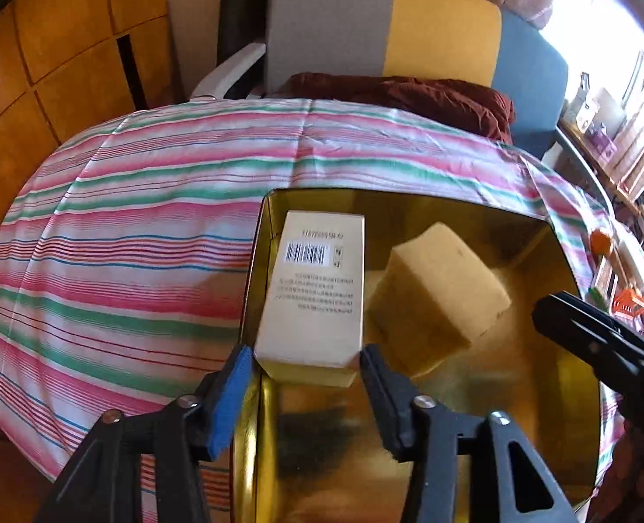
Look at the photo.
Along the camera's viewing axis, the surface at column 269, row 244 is 18cm out.
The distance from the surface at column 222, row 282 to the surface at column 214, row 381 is 12cm.
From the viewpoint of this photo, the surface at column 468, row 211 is 19cm away.
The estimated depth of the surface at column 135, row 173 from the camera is 25cm.
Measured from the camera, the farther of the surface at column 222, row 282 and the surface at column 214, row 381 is the surface at column 222, row 282.
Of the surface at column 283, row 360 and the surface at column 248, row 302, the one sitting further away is the surface at column 248, row 302.
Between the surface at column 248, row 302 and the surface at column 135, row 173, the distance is 25cm.
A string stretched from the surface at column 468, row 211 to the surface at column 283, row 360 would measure 18cm.
